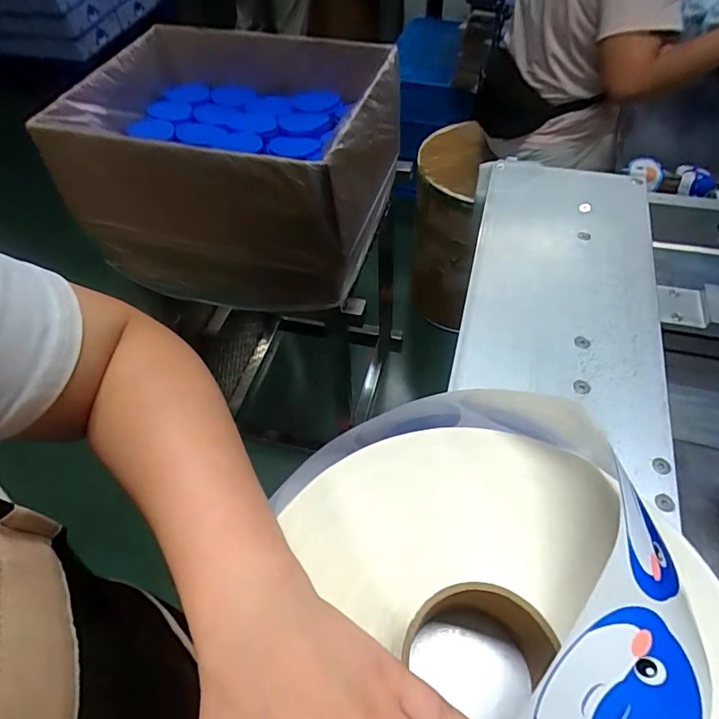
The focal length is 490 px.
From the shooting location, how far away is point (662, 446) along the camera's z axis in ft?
1.255

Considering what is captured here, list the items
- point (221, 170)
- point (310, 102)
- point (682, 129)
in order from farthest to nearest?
point (682, 129) → point (310, 102) → point (221, 170)

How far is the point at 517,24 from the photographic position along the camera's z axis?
1.140 meters

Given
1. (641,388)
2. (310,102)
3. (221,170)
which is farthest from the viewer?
(310,102)

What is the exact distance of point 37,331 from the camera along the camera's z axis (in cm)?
24.8

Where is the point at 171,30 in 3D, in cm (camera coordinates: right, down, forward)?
(-34.3, -60.1, 90.2)

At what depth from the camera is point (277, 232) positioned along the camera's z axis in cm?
74.2

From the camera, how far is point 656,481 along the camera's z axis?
37.0 centimetres

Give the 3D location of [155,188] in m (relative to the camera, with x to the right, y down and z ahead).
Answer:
(-0.303, -0.255, 0.732)

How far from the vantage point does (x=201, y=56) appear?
35.48 inches

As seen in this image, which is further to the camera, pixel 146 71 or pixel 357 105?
pixel 146 71

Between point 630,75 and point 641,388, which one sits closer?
point 641,388

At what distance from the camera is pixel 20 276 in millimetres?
256

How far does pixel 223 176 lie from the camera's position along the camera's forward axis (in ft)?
2.263

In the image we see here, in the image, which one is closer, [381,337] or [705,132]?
[705,132]

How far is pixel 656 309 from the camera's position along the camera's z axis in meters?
0.474

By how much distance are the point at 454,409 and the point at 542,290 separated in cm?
20.6

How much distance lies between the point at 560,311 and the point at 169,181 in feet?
1.876

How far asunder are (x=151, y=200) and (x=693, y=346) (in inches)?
28.83

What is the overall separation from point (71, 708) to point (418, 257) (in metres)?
1.430

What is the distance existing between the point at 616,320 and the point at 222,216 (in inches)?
21.99

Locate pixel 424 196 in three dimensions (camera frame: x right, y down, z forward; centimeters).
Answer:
(18.1, -45.0, 136.0)

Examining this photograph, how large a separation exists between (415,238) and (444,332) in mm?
322
